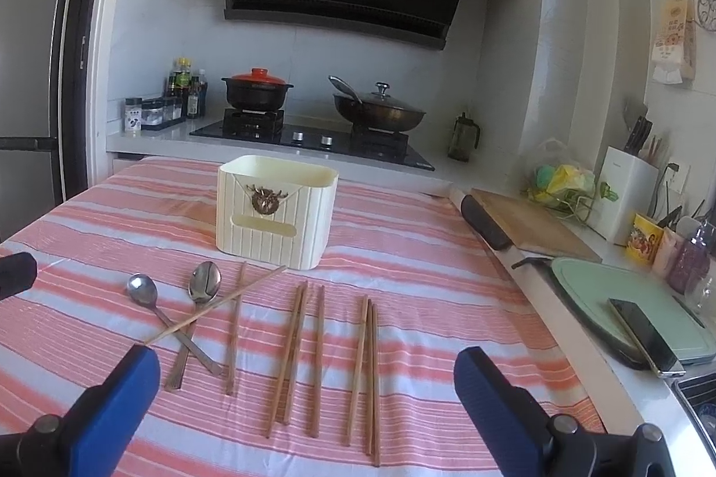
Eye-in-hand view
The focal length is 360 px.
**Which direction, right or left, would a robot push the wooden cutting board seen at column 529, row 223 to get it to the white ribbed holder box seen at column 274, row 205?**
Left

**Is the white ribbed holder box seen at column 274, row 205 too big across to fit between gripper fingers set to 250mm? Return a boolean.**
False

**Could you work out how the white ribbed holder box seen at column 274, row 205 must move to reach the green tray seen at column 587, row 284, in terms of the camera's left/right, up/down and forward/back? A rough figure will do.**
Right: 480mm, down: 115mm, back: 52mm

